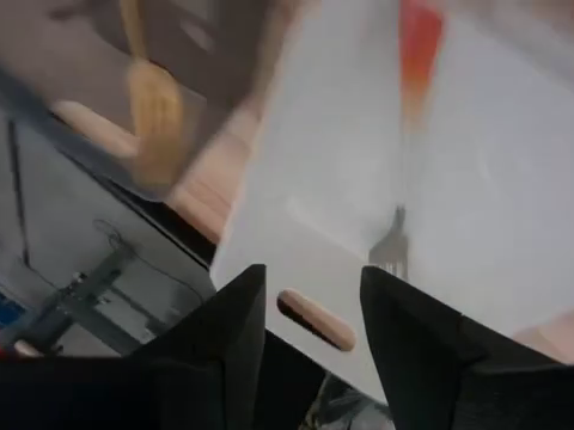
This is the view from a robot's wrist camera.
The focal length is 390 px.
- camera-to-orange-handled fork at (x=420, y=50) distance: 0.164m.
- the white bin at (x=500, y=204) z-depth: 0.191m.
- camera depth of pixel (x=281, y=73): 0.205m.
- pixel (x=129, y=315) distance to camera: 2.989m.
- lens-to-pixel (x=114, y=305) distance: 2.924m.
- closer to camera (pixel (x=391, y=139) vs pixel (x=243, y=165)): Pixel (x=391, y=139).
